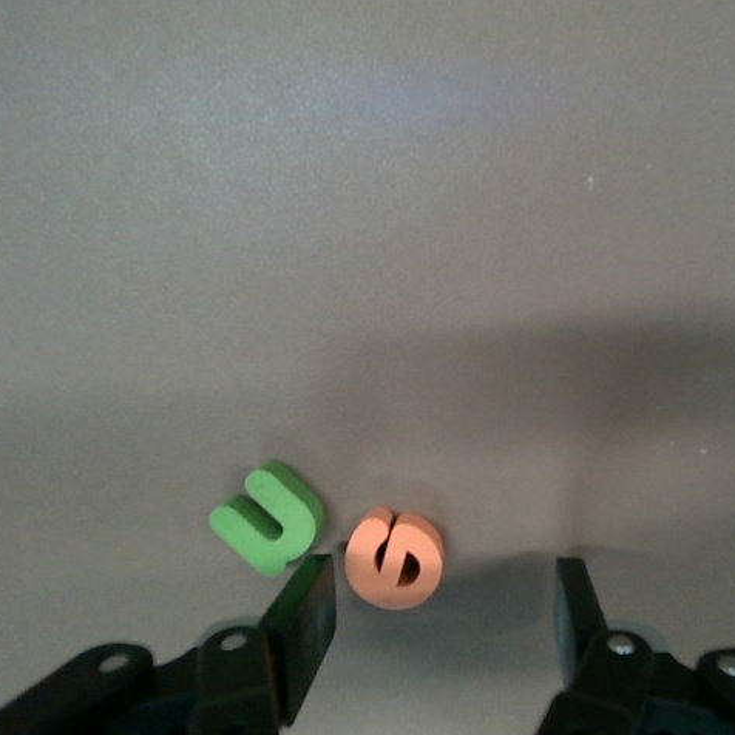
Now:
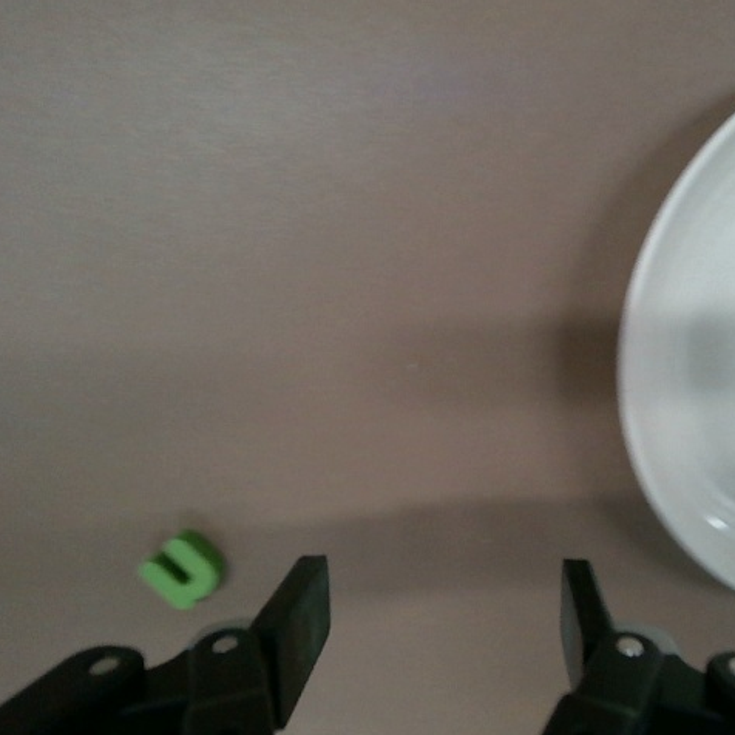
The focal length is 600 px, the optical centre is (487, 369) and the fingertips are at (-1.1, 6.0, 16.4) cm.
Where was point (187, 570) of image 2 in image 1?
[277, 518]
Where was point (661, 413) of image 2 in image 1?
out of view
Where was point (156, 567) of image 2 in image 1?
[235, 514]
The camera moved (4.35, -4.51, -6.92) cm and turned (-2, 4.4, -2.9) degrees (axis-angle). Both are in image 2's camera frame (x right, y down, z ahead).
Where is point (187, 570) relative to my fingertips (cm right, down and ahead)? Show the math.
Same point in image 1: (277, 518)
Lens distortion: small
Corrected for the turn = (277, 518) rotated by (2, -4.4, 2.9) degrees = (219, 488)
Disparity in y = 488 − 570 = -82 px
Pixels from centre = 488 − 369 = 119 px
Depth = (focal length × move down − pixels from centre × move ahead) / disparity = (600 × (-4.51) − 119 × (-6.92)) / (-82) = (-2706 − (-823.48)) / (-82) = -1882.52 / (-82) = 23.0 cm
Right of the camera = (x − centre x) × depth / focal length = (187 − 487) × 23.0 / 600 = -11.5 cm
Down from the camera = (y − centre y) × depth / focal length = (570 − 369) × 23.0 / 600 = 7.7 cm
From the fingertips = (right, down, depth) − fingertips = (-11.5, 7.7, 23.0) − (-1.1, 6.0, 16.4) = (-10.4, 1.7, 6.6) cm
If I closed now, would that point be between the fingertips? no
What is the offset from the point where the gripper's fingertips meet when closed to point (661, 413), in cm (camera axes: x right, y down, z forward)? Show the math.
Same point in image 1: out of view, so can't triangulate
Depth ≈ 21.0 cm
Right of the camera = (x − centre x) × depth / focal length = (661 − 487) × 21.0 / 600 = 6.1 cm
Down from the camera = (y − centre y) × depth / focal length = (413 − 369) × 21.0 / 600 = 1.5 cm
From the fingertips = (right, down, depth) − fingertips = (6.1, 1.5, 21.0) − (-1.1, 6.0, 16.4) = (7.2, -4.5, 4.6) cm
If I closed now, would that point be between the fingertips? no
